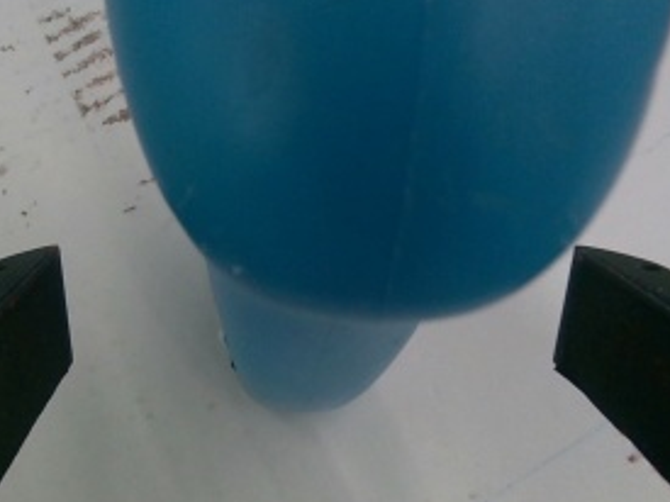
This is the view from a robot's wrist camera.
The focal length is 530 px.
Any idea how far the spot at (461, 383) is from the spot at (71, 276)?
Options: 5.7 inches | 3.6 inches
=> 5.7 inches
Would you say the spot at (183, 439) lies more than 11 inches from where the camera is?
Options: Yes | No
=> No
Quick check: how far is the spot at (125, 439) from the spot at (432, 339)?
Options: 7.6 inches | 13.2 inches | 4.3 inches
=> 4.3 inches
Based on this photo, what's the distance between the spot at (20, 96) and the spot at (183, 439)?
Options: 6.2 inches | 12.5 inches
=> 6.2 inches
Need to know the nearer one: the spot at (286, 447) or the spot at (20, 96).
Options: the spot at (286, 447) | the spot at (20, 96)
=> the spot at (286, 447)
How much distance separates the camera from the spot at (125, 439)?
Options: 6.6 inches | 4.1 inches
=> 6.6 inches
I'm checking: the spot at (71, 276) further than 5 inches from the camera?
Options: Yes | No
=> Yes
Along the viewing direction, how far away is the spot at (461, 383)?
Options: 5.2 inches | 7.4 inches | 10.6 inches | 3.6 inches
=> 7.4 inches
